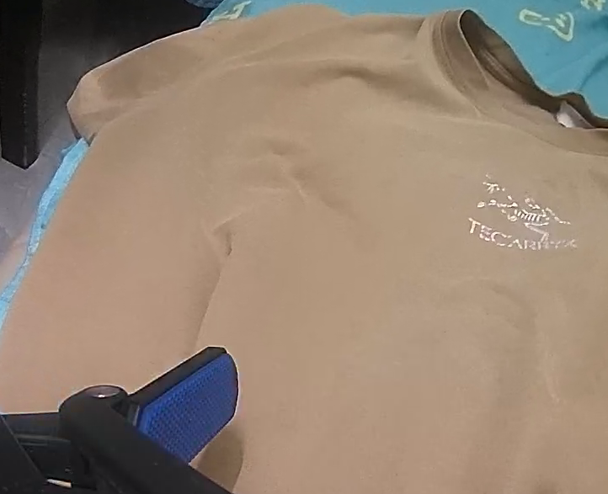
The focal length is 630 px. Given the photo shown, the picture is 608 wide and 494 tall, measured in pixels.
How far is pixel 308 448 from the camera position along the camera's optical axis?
0.686 feet

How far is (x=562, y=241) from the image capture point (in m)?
0.327

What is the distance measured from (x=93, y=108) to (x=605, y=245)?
0.306 m

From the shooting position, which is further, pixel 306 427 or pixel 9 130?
pixel 9 130

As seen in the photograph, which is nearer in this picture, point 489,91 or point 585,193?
point 585,193

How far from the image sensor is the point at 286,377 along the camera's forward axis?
22.5 cm

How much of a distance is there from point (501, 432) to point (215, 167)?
0.179m

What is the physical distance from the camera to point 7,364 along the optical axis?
0.654ft

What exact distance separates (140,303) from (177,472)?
0.539 feet

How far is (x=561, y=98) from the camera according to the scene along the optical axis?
1.441 ft

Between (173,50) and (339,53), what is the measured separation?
110 millimetres

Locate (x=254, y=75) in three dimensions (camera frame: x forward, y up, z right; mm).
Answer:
(367, 101, -32)

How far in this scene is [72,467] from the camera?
9.2 cm

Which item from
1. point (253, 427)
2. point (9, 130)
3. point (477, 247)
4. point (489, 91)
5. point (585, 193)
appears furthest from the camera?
point (9, 130)

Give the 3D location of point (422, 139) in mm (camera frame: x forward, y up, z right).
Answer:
(370, 65, 70)

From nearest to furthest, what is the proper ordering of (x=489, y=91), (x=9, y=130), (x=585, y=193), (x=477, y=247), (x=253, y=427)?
(x=253, y=427) → (x=477, y=247) → (x=585, y=193) → (x=489, y=91) → (x=9, y=130)

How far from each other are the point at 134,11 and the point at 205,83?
3.321 ft

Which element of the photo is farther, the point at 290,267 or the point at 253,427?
the point at 290,267

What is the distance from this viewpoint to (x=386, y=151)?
0.351m

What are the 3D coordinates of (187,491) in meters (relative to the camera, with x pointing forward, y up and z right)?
(0.075, -0.031, -0.016)

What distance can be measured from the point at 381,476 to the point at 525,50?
0.479m

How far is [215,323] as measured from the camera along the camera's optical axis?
23.4 cm

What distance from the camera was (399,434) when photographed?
0.219 m
